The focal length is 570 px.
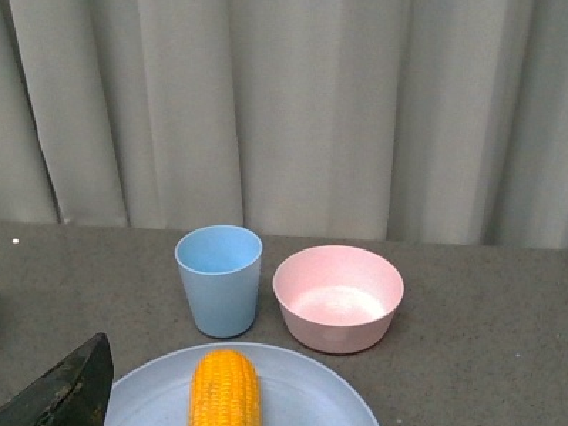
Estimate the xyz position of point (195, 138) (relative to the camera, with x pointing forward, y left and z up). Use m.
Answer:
(0.618, 0.096, 0.080)

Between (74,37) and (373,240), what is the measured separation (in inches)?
15.61

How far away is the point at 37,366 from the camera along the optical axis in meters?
0.499

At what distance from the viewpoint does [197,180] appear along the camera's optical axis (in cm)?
65.0

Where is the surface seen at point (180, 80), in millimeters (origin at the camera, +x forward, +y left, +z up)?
(580, 106, 135)

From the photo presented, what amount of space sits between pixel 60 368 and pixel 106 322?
488 mm

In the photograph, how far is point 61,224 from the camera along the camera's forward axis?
0.709 m

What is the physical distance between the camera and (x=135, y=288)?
0.594 meters

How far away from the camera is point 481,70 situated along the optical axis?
0.566m

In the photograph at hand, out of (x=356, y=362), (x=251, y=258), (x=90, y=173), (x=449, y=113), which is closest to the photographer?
(x=356, y=362)

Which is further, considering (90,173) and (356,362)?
(90,173)

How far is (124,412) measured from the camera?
43.1cm

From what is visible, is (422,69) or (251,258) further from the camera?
(422,69)

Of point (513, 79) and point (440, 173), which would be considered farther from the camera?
point (440, 173)

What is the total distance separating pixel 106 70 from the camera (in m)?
0.615

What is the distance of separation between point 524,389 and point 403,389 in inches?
3.96

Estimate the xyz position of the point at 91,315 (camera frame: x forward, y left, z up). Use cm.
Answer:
(55.9, 19.0, -10.1)

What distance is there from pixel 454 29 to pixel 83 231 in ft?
1.581

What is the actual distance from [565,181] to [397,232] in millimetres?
195

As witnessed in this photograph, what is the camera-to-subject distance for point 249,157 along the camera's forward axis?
0.650 m

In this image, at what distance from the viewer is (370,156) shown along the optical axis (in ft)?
2.050

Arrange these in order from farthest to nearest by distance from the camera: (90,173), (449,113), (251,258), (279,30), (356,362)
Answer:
(90,173)
(449,113)
(279,30)
(251,258)
(356,362)

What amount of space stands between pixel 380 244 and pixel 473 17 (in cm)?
26.5
